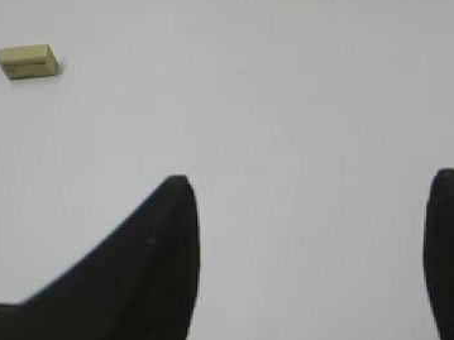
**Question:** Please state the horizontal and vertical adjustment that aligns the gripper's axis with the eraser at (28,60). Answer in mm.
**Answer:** Left by 182 millimeters, down by 77 millimeters

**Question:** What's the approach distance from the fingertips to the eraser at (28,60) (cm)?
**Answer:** 28.6 centimeters

